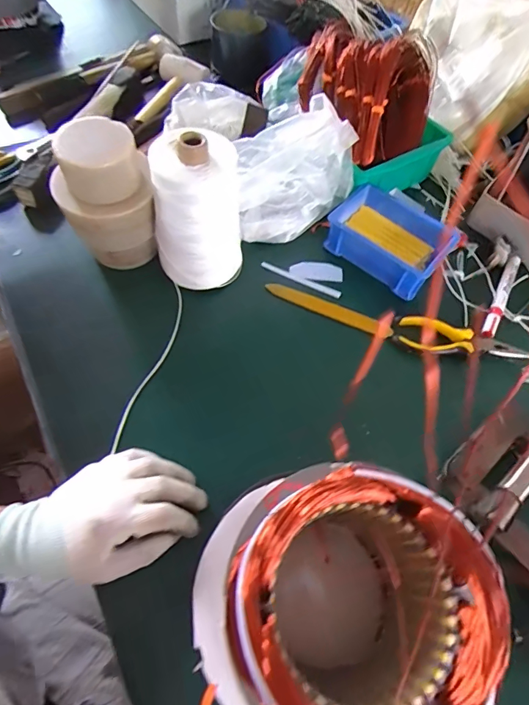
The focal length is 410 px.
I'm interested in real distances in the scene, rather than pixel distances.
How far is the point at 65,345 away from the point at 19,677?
0.332 metres

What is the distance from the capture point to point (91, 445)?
477mm

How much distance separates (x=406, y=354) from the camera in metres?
0.500

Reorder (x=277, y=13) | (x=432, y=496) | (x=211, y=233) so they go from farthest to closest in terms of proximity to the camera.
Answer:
1. (x=277, y=13)
2. (x=211, y=233)
3. (x=432, y=496)

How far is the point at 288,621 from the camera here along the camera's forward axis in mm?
356

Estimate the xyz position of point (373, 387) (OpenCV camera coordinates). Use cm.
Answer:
(14.0, 4.5, 52.8)

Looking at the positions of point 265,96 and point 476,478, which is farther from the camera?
point 265,96

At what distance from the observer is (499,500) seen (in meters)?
0.372

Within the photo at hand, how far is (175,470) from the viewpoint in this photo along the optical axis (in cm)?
38.6

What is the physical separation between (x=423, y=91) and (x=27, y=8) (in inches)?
31.12

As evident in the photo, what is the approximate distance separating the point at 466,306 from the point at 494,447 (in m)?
0.199

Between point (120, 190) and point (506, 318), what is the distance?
0.503 metres

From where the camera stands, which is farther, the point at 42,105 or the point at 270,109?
the point at 42,105

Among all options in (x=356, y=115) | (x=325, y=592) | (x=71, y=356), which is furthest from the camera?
(x=356, y=115)

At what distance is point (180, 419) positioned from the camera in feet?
1.746

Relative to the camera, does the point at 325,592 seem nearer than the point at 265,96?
Yes

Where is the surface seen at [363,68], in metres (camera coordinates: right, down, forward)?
(0.134, -0.382, 0.548)

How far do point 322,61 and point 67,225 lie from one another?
1.399 feet

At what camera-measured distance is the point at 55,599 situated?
1.617 ft

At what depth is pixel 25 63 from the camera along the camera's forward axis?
736 millimetres

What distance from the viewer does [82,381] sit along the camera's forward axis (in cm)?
49.9

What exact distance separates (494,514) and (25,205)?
673mm

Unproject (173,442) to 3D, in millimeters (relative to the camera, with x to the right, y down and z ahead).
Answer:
(-120, 118, 538)
